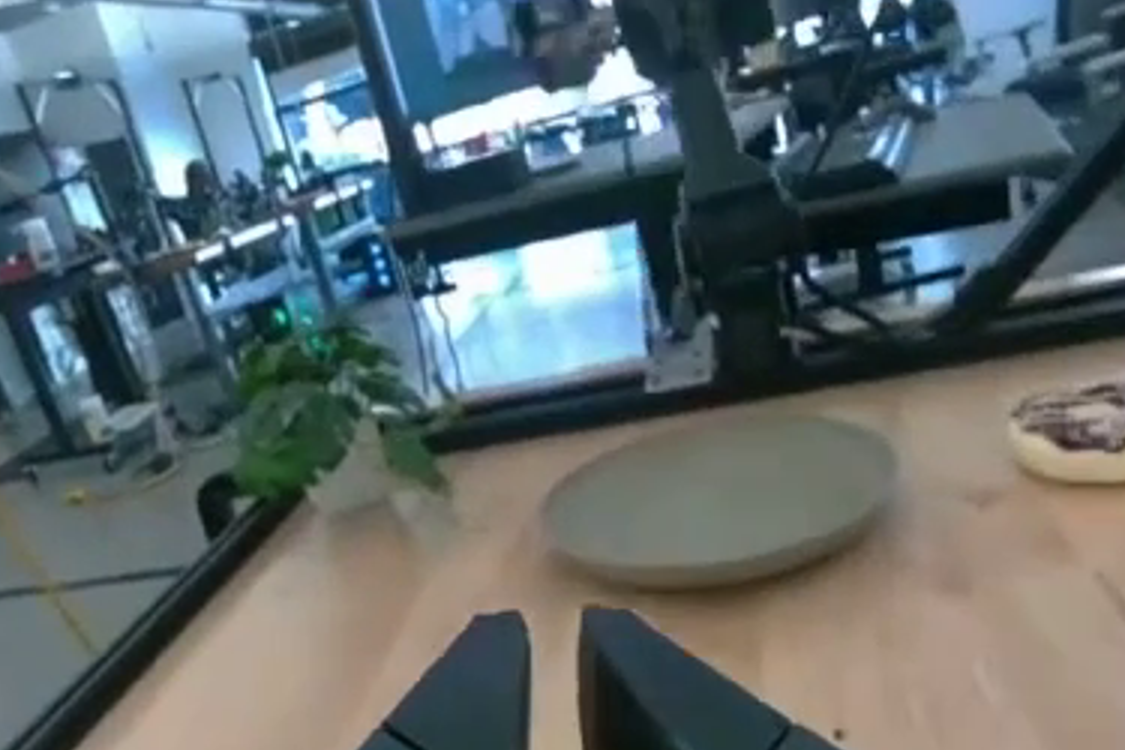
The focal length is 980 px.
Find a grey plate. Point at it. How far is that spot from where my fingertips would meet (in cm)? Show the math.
Where the fingertips would meet: pixel (541, 633), depth ≈ 11.0 cm
Grey plate: pixel (721, 499), depth ≈ 56.7 cm
Forward = object depth − fingertip depth = 56.7 − 11.0 = 45.7 cm
Right of the fingertips ≈ 14.7 cm
Down from the fingertips ≈ 0.2 cm
Straight-line distance = √(forward² + right² + down²) = √(45.7² + 14.7² + 0.2²) = 48.0 cm
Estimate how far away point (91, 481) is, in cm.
394.2
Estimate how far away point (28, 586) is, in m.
3.02
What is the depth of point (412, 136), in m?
1.20
